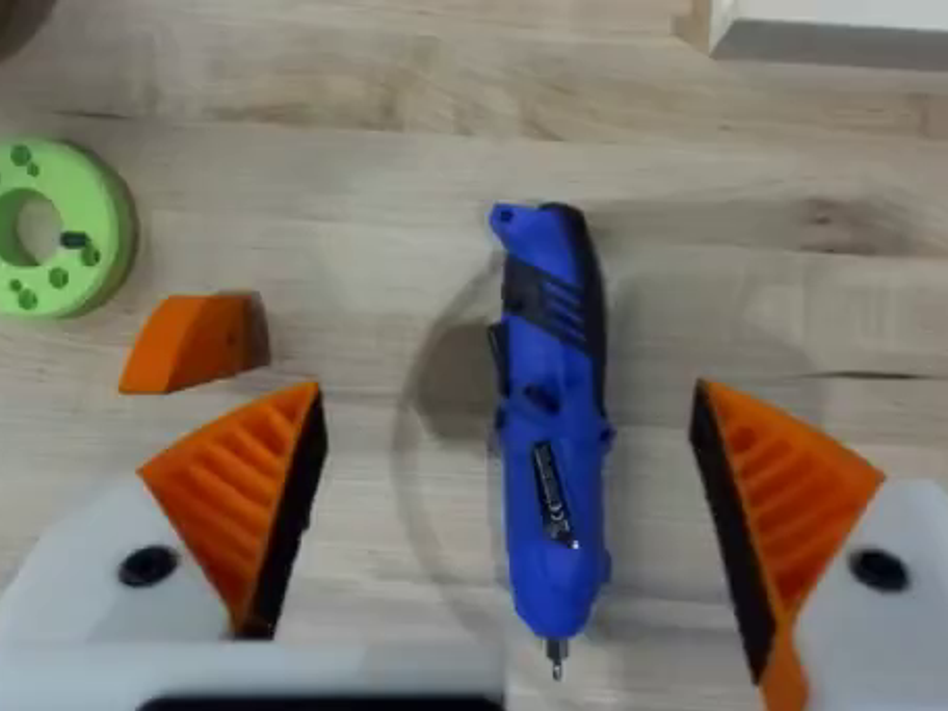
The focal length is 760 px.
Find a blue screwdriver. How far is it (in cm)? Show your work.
Position in the image: (547, 335)
Opposite edges: (541, 206), (565, 657)
Apparent size = √((565 − 541)² + (657 − 206)²) = 452 px
Real size ≈ 21.3 cm
Depth = focal length × real size / apparent size = 760 × 21.3 / 452 = 35.8 cm
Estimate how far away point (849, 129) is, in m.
0.362
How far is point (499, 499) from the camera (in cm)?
38.6
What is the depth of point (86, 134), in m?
0.380
